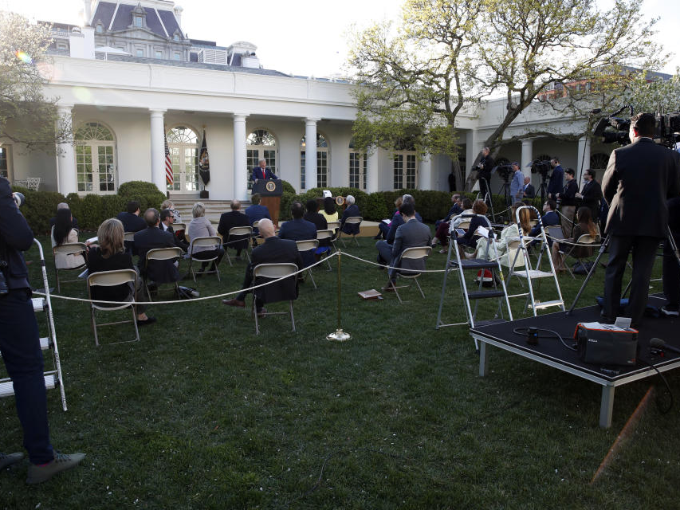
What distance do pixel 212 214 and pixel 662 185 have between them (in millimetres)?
15959

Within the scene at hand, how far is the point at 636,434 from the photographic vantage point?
3.42m

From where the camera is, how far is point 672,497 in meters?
2.76

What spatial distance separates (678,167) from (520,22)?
1444 centimetres

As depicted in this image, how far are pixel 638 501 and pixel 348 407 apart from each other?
188 cm

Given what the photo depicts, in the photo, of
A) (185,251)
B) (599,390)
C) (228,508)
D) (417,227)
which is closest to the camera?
(228,508)

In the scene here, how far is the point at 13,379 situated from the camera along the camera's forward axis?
2.68 meters

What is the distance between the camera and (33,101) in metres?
13.6

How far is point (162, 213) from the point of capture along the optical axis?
324 inches

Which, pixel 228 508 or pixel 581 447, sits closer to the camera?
pixel 228 508

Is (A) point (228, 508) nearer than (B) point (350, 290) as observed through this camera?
Yes

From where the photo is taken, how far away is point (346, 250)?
1146 centimetres

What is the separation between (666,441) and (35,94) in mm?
15698

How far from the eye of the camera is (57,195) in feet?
46.8

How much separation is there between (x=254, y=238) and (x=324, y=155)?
14.4 meters

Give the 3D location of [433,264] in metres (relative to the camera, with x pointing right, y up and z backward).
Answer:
(1.80, -0.18, -9.80)

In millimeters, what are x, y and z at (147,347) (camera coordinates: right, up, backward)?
(-1959, -947, -5119)

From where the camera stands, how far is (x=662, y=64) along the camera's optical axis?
52.6 feet

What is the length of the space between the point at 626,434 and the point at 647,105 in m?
14.2

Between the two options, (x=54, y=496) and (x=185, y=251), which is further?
(x=185, y=251)

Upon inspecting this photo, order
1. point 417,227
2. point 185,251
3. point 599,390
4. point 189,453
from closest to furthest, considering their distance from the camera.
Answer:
point 189,453, point 599,390, point 417,227, point 185,251

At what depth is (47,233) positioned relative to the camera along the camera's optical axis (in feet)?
46.7

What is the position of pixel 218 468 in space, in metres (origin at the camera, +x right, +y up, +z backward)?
(-0.72, -1.26, -2.98)
